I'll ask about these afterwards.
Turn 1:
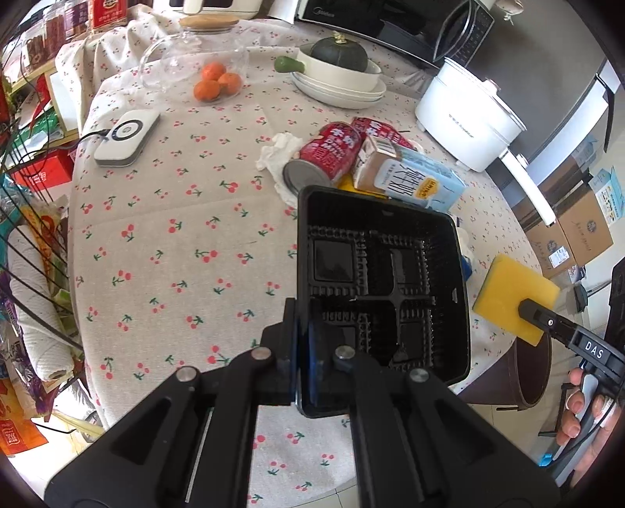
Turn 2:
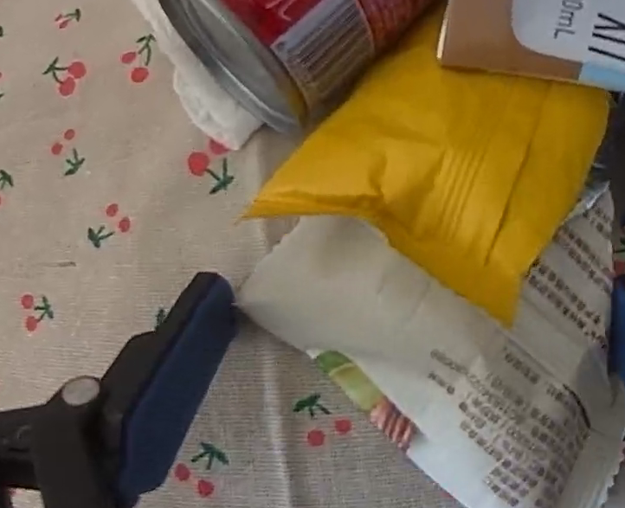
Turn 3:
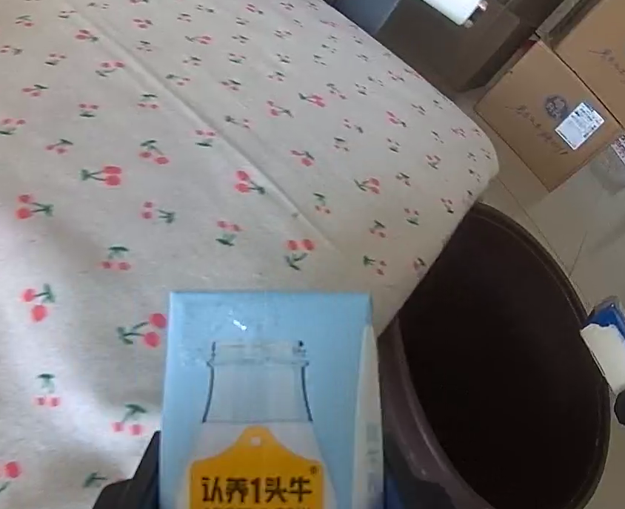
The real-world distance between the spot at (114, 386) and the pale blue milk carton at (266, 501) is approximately 0.077 m.
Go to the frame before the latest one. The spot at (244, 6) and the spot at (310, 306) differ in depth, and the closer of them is the spot at (244, 6).
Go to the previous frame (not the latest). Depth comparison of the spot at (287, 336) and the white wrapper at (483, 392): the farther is the spot at (287, 336).
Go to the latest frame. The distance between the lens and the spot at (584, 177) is 1.456 m.
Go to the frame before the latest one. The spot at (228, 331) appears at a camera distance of 0.120 m.
